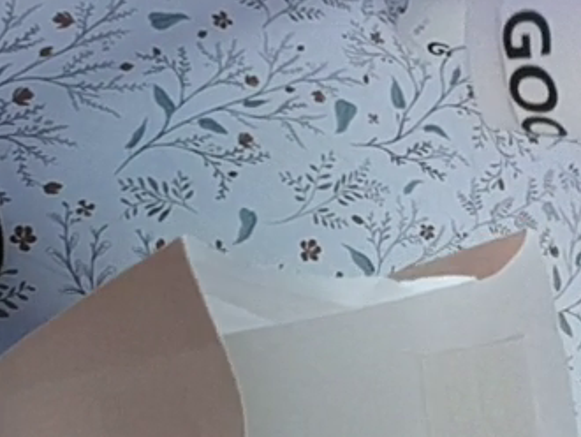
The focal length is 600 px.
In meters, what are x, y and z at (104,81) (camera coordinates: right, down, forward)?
(-0.133, -0.100, 0.414)

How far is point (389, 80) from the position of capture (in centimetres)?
51.0

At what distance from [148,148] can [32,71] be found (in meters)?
0.105

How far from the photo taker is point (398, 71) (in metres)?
0.518

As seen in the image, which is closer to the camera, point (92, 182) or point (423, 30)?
point (92, 182)

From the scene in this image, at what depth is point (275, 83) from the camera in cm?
46.5

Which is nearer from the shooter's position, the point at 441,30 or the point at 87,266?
the point at 87,266

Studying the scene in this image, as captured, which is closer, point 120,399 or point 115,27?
point 120,399

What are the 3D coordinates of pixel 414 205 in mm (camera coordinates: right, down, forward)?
(99, -11, 474)

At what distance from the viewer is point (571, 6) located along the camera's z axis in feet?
0.610

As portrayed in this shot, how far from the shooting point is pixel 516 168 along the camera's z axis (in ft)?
1.747

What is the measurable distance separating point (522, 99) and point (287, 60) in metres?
0.296

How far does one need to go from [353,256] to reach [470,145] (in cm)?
16.9

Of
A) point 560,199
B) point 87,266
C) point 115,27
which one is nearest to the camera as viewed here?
point 87,266

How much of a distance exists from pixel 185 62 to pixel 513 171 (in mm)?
306

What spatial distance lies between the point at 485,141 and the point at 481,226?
0.280 ft

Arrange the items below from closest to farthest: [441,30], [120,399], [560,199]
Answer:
[120,399] < [441,30] < [560,199]

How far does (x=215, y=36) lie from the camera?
461 millimetres

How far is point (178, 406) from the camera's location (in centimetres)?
9.7

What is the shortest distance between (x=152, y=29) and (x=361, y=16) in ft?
0.634

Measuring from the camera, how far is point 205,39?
0.457 m

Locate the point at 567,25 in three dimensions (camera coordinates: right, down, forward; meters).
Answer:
(0.096, -0.067, 0.186)

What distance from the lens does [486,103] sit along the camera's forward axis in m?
0.220
